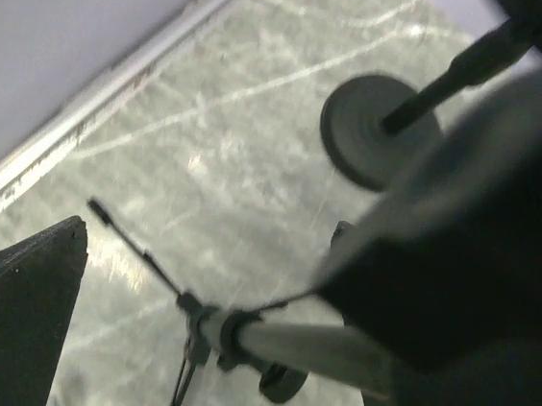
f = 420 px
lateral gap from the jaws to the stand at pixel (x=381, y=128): 14 cm to the right.
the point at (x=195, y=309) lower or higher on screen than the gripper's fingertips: Lower.
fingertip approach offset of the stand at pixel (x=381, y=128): 17 cm.
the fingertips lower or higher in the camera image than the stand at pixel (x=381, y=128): Lower.
